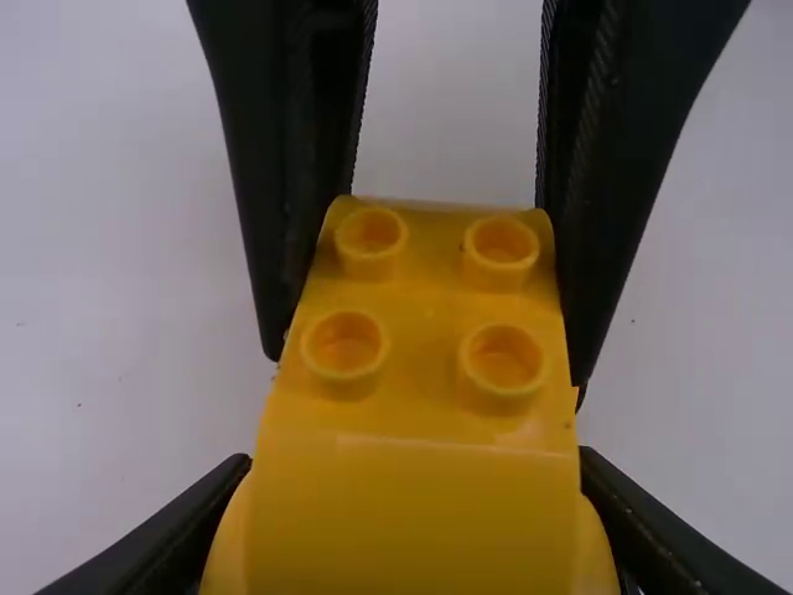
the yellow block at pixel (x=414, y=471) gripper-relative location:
right: 0.0 cm / up: 3.2 cm / back: 3.0 cm
